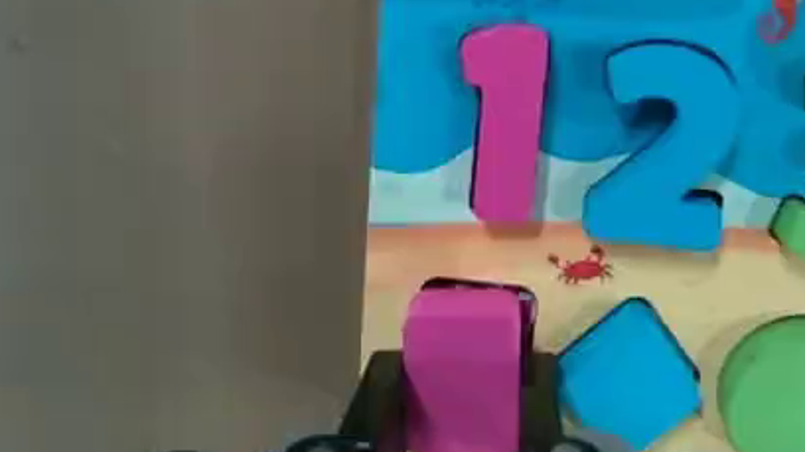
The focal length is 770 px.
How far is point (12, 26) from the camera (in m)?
0.15
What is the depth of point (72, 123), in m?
0.15
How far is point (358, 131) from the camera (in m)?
0.15
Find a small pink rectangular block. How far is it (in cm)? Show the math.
Location: (466, 330)
Opposite edges: (407, 373), (521, 373)
Apparent span = 521 − 407 = 114 px
Real span ≈ 2.1 cm
Distance from the camera = focal length × real span ÷ apparent span = 770 × 2.1 ÷ 114 = 14.2 cm
